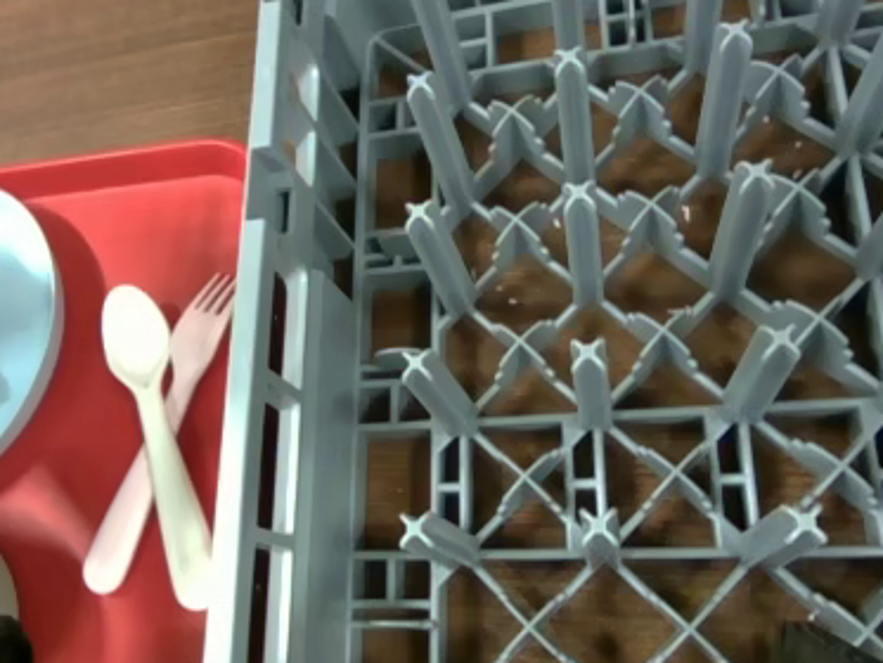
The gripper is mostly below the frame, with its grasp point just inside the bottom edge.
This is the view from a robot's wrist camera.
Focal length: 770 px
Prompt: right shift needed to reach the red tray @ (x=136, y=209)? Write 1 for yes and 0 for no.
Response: 0

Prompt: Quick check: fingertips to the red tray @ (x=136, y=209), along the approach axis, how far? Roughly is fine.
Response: Roughly 13 inches

